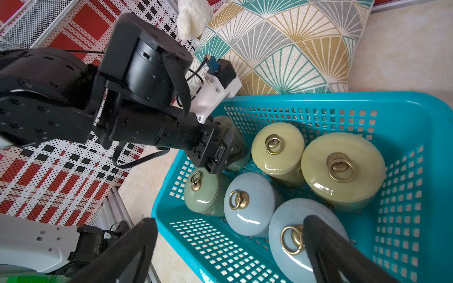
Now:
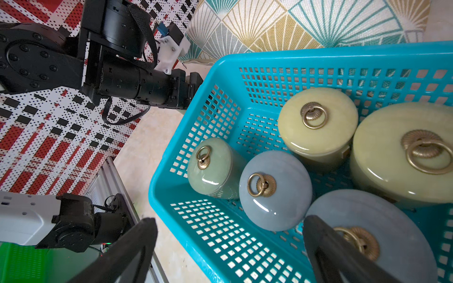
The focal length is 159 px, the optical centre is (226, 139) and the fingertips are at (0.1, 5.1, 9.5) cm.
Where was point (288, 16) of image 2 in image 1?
[254, 72]
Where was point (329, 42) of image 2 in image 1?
[282, 91]
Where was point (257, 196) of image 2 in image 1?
[236, 209]
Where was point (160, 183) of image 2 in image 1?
[161, 206]
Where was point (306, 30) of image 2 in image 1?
[266, 82]
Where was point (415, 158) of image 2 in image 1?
[333, 172]
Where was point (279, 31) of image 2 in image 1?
[249, 82]
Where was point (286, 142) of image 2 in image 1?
[257, 165]
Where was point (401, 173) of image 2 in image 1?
[327, 183]
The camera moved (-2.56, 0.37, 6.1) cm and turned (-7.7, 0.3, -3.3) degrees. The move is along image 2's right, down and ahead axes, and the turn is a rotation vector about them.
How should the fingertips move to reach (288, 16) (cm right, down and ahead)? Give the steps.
In image 1: (254, 72)
Lens distortion: small
With the camera's turn undone = (254, 72) rotated by (7.7, -0.3, 3.3) degrees = (260, 47)
Shift in y = 47 - 16 = 31 px
Pixels from centre = 47 - 139 = -92 px
Depth = (focal length * move down - pixels from centre * move ahead) / shift = (159 * 0.37 - (-92) * 6.1) / 31 = (58.83 - (-561.2)) / 31 = 620.03 / 31 = 20.0 cm
Right of the camera: about 7.8 cm
Down from the camera: about -14.6 cm
Offset = (right, down, depth) - fingertips = (7.8, -14.6, 20.0) - (0.1, 5.1, 9.5) = (7.7, -19.7, 10.5) cm
Between the fingers? no
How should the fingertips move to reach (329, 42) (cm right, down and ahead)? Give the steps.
In image 1: (282, 91)
Lens distortion: small
With the camera's turn undone = (282, 91) rotated by (7.7, -0.3, 3.3) degrees = (287, 70)
Shift in x = 287 - 329 = -42 px
Pixels from centre = 287 - 226 = 61 px
Depth = (focal length * move right - pixels from centre * move ahead) / shift = (159 * (-2.56) - 61 * 6.1) / (-42) = (-407.04 - 372.1) / (-42) = -779.14 / (-42) = 18.6 cm
Right of the camera: about 12.1 cm
Down from the camera: about -10.7 cm
Offset = (right, down, depth) - fingertips = (12.1, -10.7, 18.6) - (0.1, 5.1, 9.5) = (12.0, -15.8, 9.1) cm
Between the fingers? no
